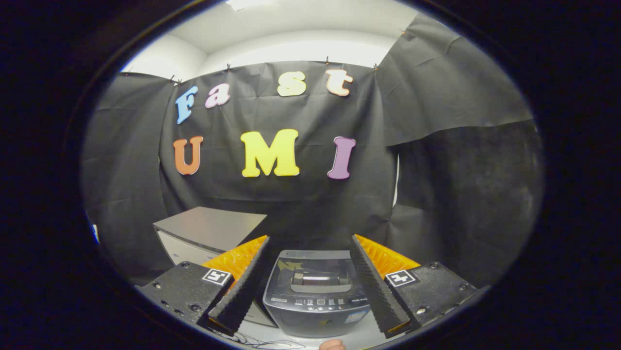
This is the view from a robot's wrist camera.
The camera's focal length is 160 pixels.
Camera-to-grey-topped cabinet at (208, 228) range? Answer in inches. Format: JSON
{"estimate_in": 15.6}
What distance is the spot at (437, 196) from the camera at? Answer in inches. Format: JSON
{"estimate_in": 22.5}
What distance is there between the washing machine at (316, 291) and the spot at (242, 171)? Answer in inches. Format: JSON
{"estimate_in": 33.3}
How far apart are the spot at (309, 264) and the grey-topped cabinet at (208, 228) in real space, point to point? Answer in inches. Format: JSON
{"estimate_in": 16.7}
